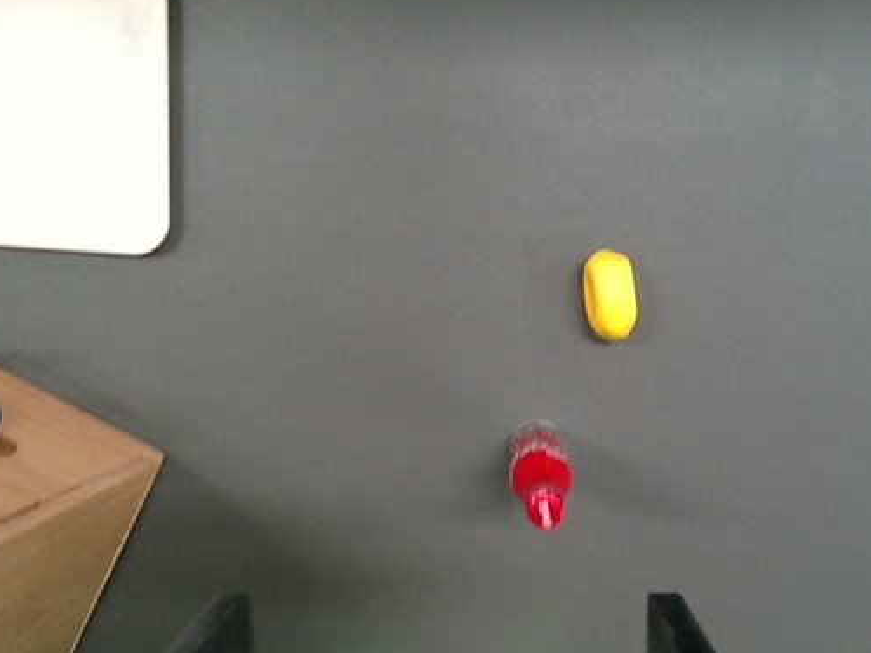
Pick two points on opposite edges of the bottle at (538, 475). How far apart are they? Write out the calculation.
True size ~ 5.0 cm
Endpoints: (510, 475), (571, 475)
Apparent size = 571 - 510 = 61 px
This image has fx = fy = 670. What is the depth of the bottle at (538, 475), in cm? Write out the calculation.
Distance from the camera = focal length * true size / apparent size = 670 * 5.0 / 61 = 54.9 cm
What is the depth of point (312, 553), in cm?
70.1
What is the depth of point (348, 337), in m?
0.66
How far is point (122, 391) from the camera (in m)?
0.68
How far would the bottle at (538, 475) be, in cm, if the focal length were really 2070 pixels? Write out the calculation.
Distance from the camera = focal length * true size / apparent size = 2070 * 5.0 / 61 = 169.7 cm
